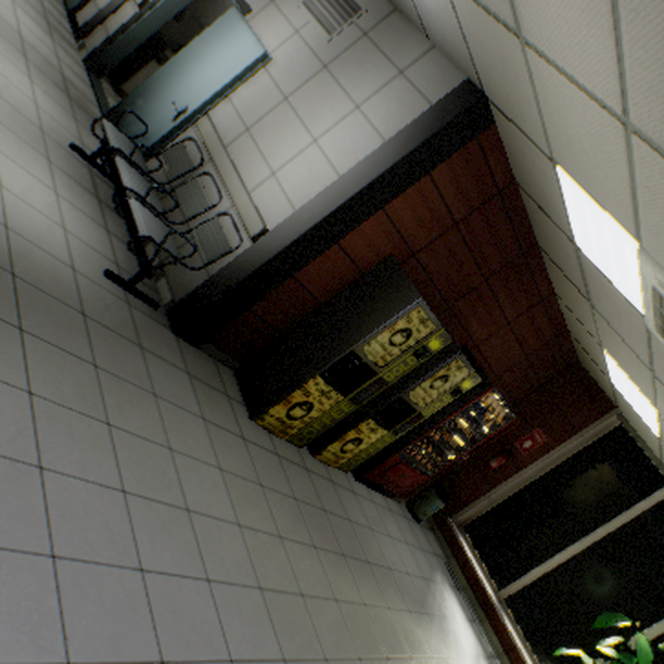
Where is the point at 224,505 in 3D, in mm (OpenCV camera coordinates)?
(-736, 1244, 4162)

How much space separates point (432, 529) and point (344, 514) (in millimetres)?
3073

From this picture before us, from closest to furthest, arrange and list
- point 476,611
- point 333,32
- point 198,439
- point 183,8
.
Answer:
point 198,439 → point 333,32 → point 476,611 → point 183,8

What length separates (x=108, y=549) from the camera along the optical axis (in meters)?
3.01

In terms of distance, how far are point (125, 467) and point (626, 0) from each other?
3.38m

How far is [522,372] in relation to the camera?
8160 millimetres

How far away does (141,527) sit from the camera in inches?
131

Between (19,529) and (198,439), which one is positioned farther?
(198,439)

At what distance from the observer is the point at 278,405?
5483mm

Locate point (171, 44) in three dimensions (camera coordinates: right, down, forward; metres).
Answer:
(-2.21, -4.07, 9.66)

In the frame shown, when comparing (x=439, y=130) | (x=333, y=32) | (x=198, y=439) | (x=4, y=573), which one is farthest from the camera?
(x=333, y=32)

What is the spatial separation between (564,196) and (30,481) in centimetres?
395

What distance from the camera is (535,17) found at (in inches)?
125

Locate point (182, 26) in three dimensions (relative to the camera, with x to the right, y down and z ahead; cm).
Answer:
(-204, -431, 962)

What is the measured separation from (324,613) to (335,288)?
295cm

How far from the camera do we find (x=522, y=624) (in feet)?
24.0

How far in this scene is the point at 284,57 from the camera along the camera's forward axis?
663cm

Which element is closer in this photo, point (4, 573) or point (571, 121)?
point (4, 573)

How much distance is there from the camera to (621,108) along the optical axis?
9.25 feet

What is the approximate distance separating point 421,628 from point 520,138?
15.3ft

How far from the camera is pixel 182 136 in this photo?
272 inches

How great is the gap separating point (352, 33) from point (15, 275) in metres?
3.99

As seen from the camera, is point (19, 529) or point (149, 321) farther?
point (149, 321)
